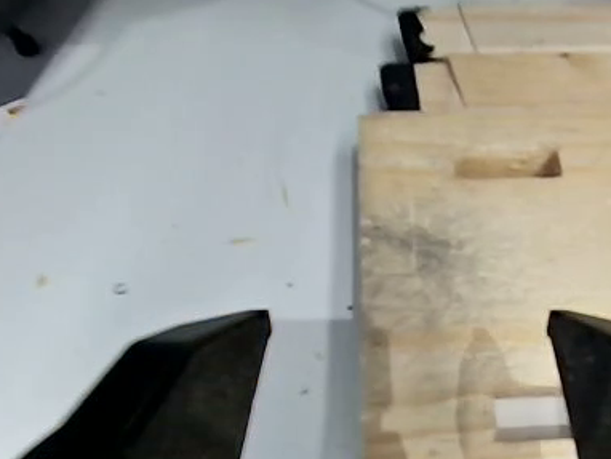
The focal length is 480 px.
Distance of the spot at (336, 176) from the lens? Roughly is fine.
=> I'd say 19cm.
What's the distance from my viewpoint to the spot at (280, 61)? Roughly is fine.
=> Depth: 24cm.
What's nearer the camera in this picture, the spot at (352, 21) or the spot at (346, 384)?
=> The spot at (346, 384) is the nearer one.
